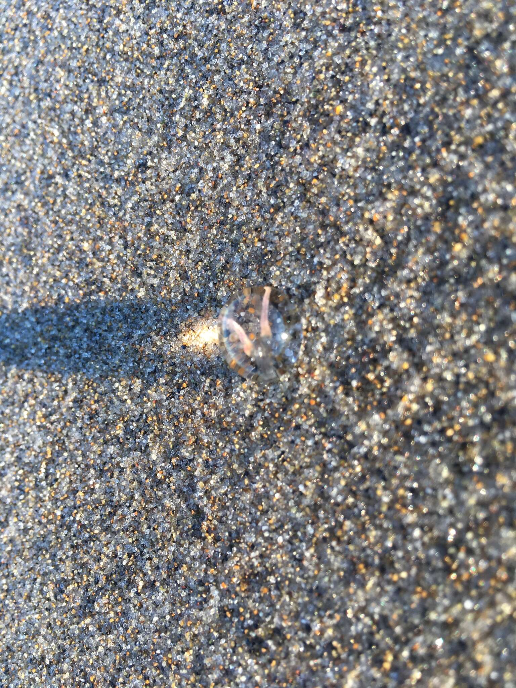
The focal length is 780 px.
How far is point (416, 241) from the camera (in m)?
0.106
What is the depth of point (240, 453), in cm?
11.5
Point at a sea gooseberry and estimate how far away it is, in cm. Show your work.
Position in the image: (260, 332)
Endpoints: (257, 287), (263, 381)
Span in pixels = √((263 − 257)² + (381 − 287)²) = 94 px
Physical span ≈ 1.4 cm
Depth = focal length × physical span / span in pixels = 780 × 1.4 / 94 = 11.6 cm
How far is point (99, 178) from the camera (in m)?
0.131
